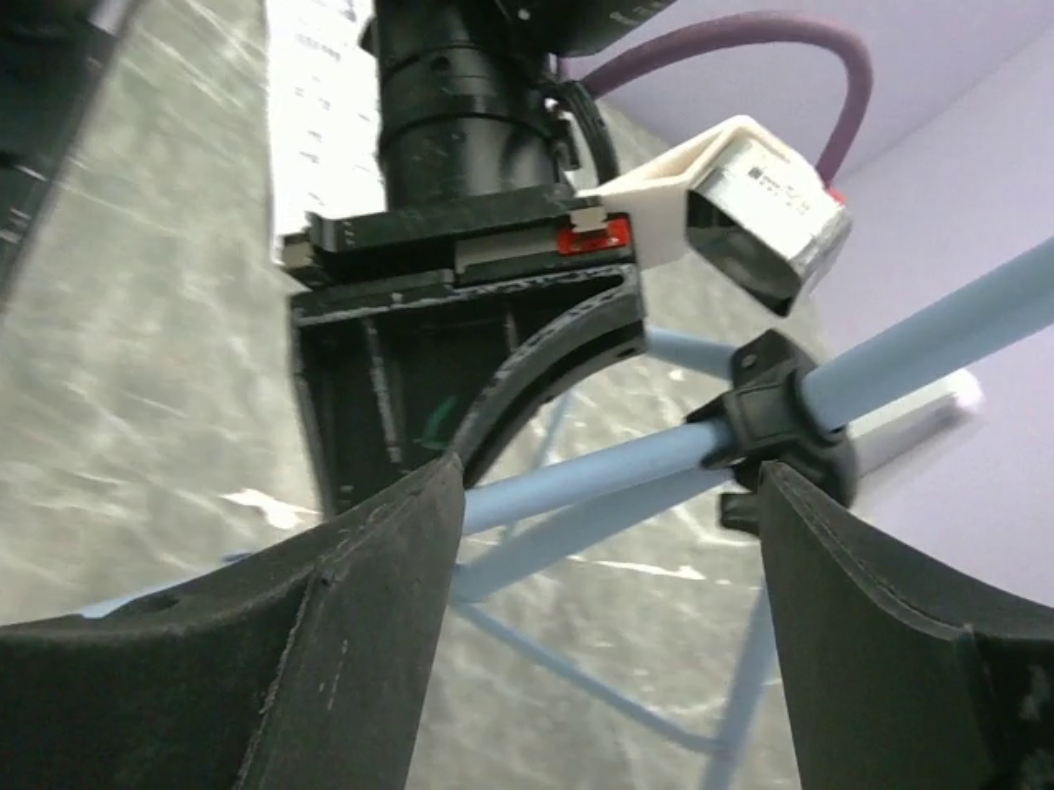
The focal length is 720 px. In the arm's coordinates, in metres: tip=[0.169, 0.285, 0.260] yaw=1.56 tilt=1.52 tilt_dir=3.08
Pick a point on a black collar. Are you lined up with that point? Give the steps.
Black collar: at (778, 427)
Going straight down, the gripper lands at: (232, 695)
Error right in the picture ~ 0.063 m
Error up in the picture ~ 0.041 m
Picture right, in the arm's axes = (cos(yaw), sin(yaw)) = (cos(1.56), sin(1.56)) = (0.011, 1.000)
Picture up, in the arm's axes = (-sin(yaw), cos(yaw)) = (-1.000, 0.011)
Move = error right * picture right + error up * picture up = 0.063 * (0.011, 1.000) + 0.041 * (-1.000, 0.011) = (-0.040, 0.063) m
New position = tip + move = (0.169, 0.285) + (-0.040, 0.063) = (0.129, 0.348) m
Length of the move = sqrt((-0.040)**2 + 0.063**2) = 0.075 m
Lined up (within 0.02 m)? 0.075 >= 0.02, so no
